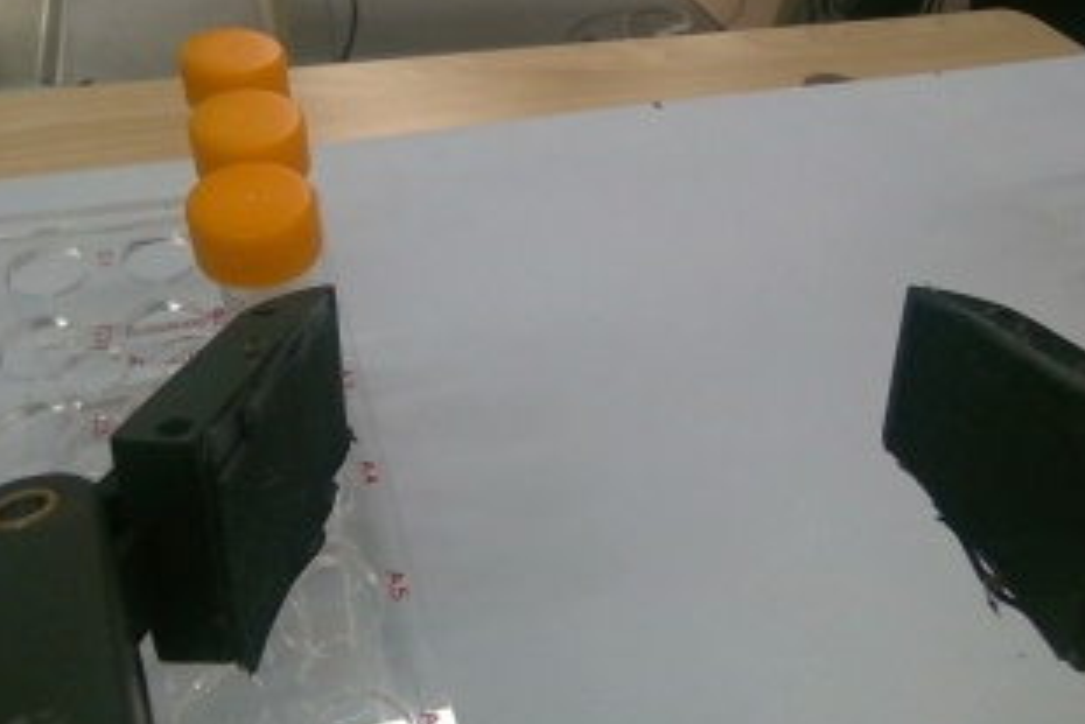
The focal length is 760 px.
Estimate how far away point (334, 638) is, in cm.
18.0
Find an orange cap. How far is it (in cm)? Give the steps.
Location: (253, 204)
Edge pixels: (190, 227), (320, 227)
Size in the image = 320 - 190 = 130 px
Physical size ≈ 2.0 cm
Distance from the camera = focal length · physical size / size in the image = 760 · 2.0 / 130 = 11.7 cm
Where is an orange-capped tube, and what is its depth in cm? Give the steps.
Location: (246, 124)
Edge pixels: (190, 135), (305, 131)
Size in the image = √((305 - 190)² + (135 - 131)²) = 115 px
Physical size ≈ 2.0 cm
Distance from the camera = focal length · physical size / size in the image = 760 · 2.0 / 115 = 13.2 cm
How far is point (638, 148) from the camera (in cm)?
36.5
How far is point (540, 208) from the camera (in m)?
0.324
